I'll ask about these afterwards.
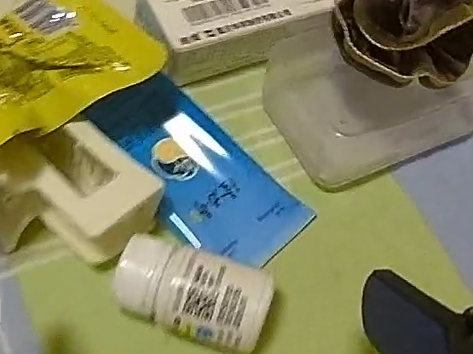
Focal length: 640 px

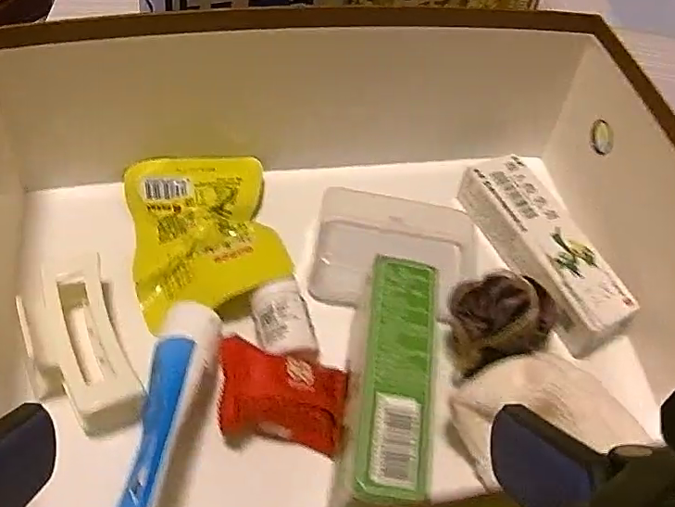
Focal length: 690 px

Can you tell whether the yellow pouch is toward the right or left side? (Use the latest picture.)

left

